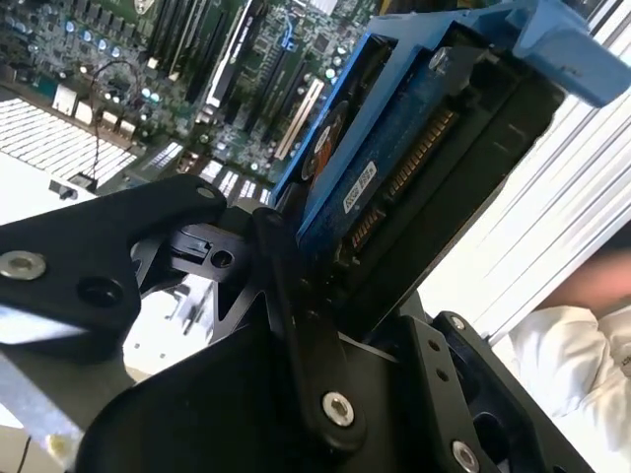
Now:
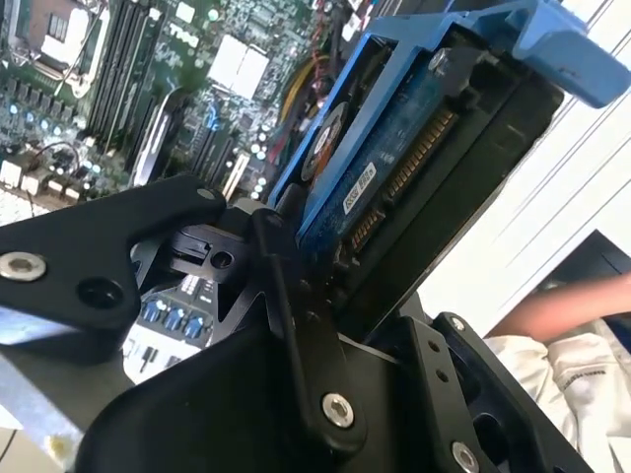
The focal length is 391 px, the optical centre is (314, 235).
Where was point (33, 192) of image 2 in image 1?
[87, 122]
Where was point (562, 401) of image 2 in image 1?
[624, 373]
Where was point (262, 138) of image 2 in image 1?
[337, 62]
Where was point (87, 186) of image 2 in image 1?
[144, 118]
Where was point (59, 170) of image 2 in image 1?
[115, 99]
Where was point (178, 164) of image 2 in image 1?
[243, 93]
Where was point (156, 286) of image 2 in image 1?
on the gripper
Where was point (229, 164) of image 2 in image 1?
[300, 91]
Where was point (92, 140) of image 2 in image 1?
[154, 61]
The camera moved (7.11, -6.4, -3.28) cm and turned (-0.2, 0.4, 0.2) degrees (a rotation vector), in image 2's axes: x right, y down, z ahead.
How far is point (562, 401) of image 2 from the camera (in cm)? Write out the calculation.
In image 1: (624, 373)
Lens distortion: small
With the camera's turn undone = (624, 373) rotated by (0.2, -0.4, -0.2) degrees = (620, 370)
Disparity in x = 620 - 562 = 58 px
Pixels from centre = 620 - 314 = 306 px
Depth = (focal length * move right - pixels from centre * move ahead) / disparity = (391 * 7.11 - 306 * (-3.28)) / 58 = (2780.01 - (-1003.68)) / 58 = 3783.69 / 58 = 65.2 cm
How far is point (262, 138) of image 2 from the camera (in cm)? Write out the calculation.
In image 1: (337, 62)
Lens distortion: small
With the camera's turn undone = (337, 62) rotated by (0.2, -0.4, -0.2) degrees = (334, 60)
Disparity in y = 60 - 138 = -78 px
Pixels from centre = 60 - 235 = -175 px
Depth = (focal length * move down - pixels from centre * move ahead) / disparity = (391 * (-6.4) - (-175) * (-3.28)) / (-78) = (-2502.4 - 574) / (-78) = -3076.4 / (-78) = 39.4 cm
